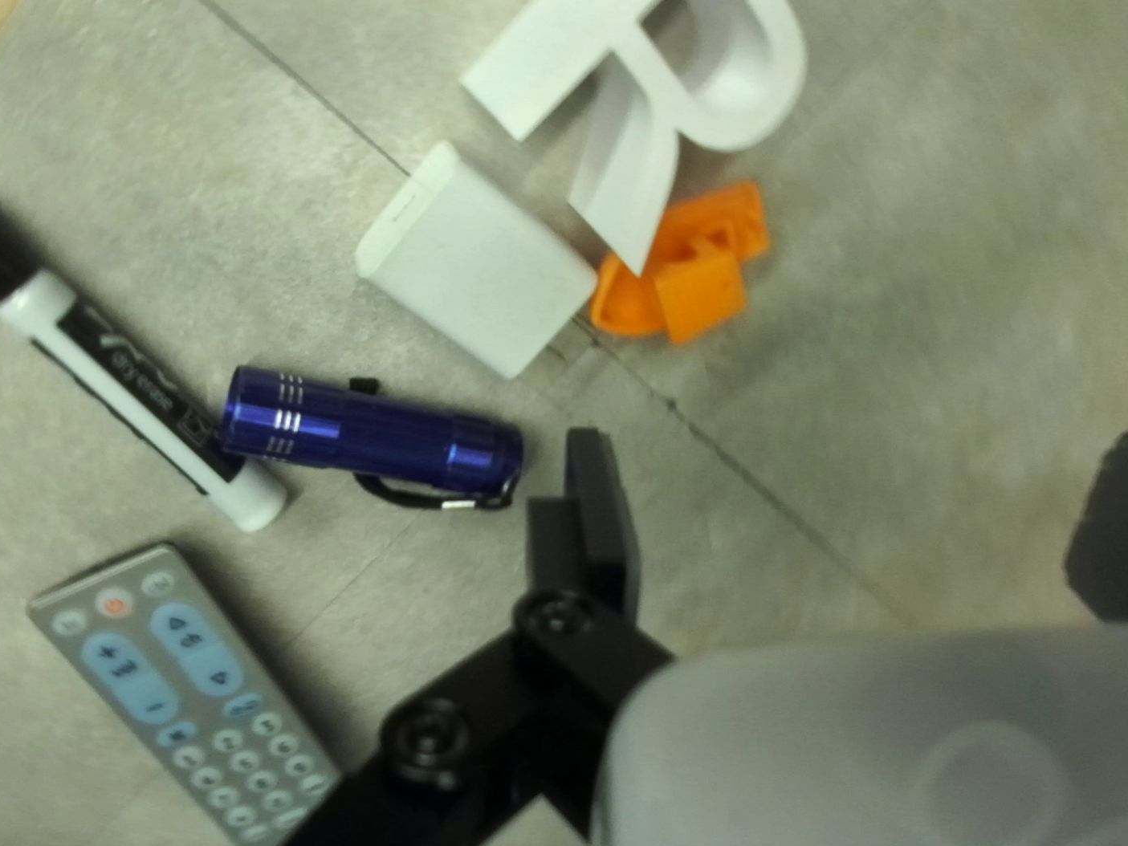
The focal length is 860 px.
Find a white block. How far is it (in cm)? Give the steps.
Location: (476, 261)
Edge pixels: (392, 199), (553, 337)
Size in the image = √((553 - 392)² + (337 - 199)²) = 212 px
Physical size ≈ 5.6 cm
Distance from the camera = focal length · physical size / size in the image = 860 · 5.6 / 212 = 22.7 cm
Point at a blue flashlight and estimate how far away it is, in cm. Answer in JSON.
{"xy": [373, 434], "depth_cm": 24.3}
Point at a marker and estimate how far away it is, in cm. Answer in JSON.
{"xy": [115, 377], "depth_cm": 22.3}
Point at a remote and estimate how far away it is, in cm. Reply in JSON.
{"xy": [204, 689], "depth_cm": 28.0}
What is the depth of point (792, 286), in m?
0.277
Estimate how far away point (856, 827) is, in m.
0.065
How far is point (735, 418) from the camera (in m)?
0.300
